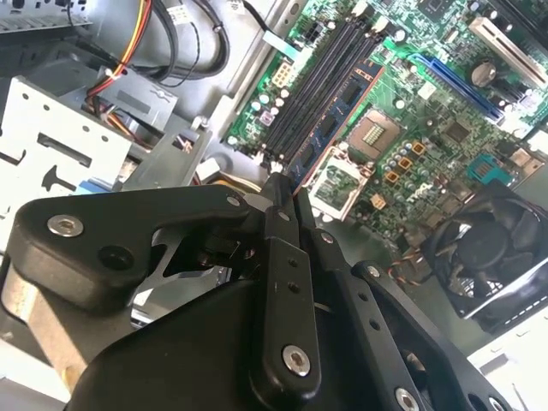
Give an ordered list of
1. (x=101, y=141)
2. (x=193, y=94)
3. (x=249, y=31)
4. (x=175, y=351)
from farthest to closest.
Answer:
1. (x=193, y=94)
2. (x=249, y=31)
3. (x=101, y=141)
4. (x=175, y=351)

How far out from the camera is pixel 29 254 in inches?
2.50

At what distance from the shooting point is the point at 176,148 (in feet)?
0.907

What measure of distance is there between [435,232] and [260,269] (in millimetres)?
285

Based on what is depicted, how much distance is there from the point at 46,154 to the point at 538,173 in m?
0.373

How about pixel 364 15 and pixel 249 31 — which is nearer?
pixel 364 15

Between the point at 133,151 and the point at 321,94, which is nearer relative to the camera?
the point at 133,151

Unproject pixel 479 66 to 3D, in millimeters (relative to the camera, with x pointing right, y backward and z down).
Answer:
(177, -289, -119)

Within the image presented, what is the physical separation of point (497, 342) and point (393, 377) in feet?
0.778

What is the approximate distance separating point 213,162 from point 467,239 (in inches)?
9.32

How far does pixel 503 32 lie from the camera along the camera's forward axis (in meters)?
0.270

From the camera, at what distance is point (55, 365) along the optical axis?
6.3 centimetres

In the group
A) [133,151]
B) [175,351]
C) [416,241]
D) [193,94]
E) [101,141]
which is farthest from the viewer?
[416,241]

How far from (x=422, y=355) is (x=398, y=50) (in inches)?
10.62

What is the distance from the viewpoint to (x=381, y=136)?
0.324 meters

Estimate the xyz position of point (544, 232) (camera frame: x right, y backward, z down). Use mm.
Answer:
(190, -234, 19)

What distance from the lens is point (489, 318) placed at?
255 mm

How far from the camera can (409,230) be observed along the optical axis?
375 millimetres

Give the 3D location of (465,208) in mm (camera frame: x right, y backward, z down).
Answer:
(176, -308, 3)

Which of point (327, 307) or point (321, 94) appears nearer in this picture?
point (327, 307)

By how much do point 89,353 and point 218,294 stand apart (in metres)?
0.028

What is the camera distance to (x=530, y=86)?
298 millimetres

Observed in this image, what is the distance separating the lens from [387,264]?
0.357m
